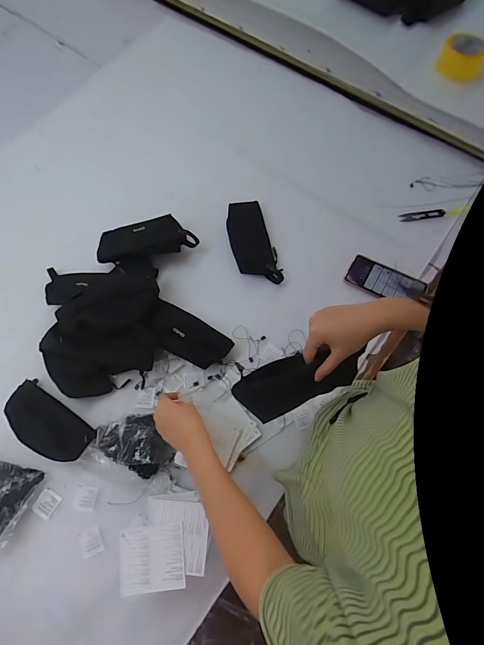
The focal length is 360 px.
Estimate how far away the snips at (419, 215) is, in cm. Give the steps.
Edge pixels: (399, 219), (445, 212)
Actual span parallel to the image plane ~ 11.1 cm
Span in the image = sqrt((445 - 399)**2 + (219 - 212)**2) = 47 px
Distance from the camera = focal length * actual span / span in the image = 360 * 11.1 / 47 = 85.0 cm
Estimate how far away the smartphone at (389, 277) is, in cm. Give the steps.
Edge pixels: (350, 266), (423, 296)
Actual span parallel to the image plane ~ 17.1 cm
Span in the image = sqrt((423 - 350)**2 + (296 - 266)**2) = 79 px
Distance from the camera = focal length * actual span / span in the image = 360 * 17.1 / 79 = 77.9 cm
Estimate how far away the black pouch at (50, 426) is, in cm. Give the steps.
Edge pixels: (10, 396), (81, 455)
Actual span parallel to the image plane ~ 17.7 cm
Span in the image = sqrt((81 - 10)**2 + (455 - 396)**2) = 92 px
Distance from the camera = focal length * actual span / span in the image = 360 * 17.7 / 92 = 69.3 cm
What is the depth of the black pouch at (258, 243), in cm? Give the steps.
Edge pixels: (245, 201), (275, 284)
Actual span parallel to the image plane ~ 20.2 cm
Span in the image = sqrt((275 - 245)**2 + (284 - 201)**2) = 88 px
Distance from the camera = focal length * actual span / span in the image = 360 * 20.2 / 88 = 82.6 cm
